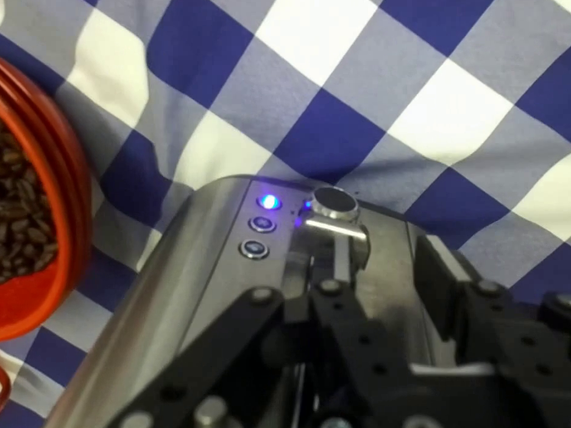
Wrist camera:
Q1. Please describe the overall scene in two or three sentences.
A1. A silver metal appliance resembling a toaster stands on a blue, white and grey checked cloth, with a blue light glowing on its control panel. To the left is an orange-red container holding dark brown beans. The black parts of a gripper extend over the appliance from the bottom of the view.

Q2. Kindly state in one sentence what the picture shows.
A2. The picture shows a black gripper positioned over a silver, toaster-like appliance on a checked cloth, beside an orange-red container of brown beans.

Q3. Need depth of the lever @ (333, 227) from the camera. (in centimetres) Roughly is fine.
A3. 18 centimetres

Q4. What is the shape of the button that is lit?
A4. The lit button is round.

